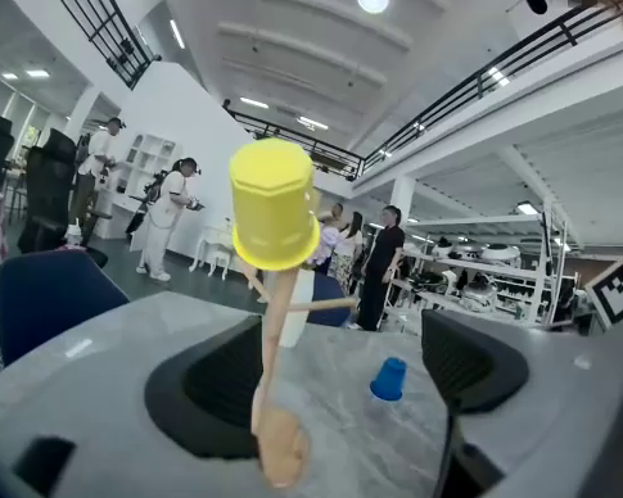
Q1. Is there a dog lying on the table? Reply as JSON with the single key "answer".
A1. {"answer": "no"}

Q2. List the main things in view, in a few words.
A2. cups, wooden stand, table, chairs, people, shelves, railings, ceiling lights

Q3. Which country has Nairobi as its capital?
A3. Kenya

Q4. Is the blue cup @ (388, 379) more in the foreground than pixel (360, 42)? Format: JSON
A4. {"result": true}

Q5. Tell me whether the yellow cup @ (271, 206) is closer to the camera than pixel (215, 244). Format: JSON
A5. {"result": true}

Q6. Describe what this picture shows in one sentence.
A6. A wide-angle view of a bright, high-ceilinged indoor space shows a gripper over a grey tabletop with small plastic cups and a wooden stand, while several people stand in the background.

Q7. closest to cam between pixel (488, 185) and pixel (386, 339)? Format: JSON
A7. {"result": "pixel (386, 339)"}

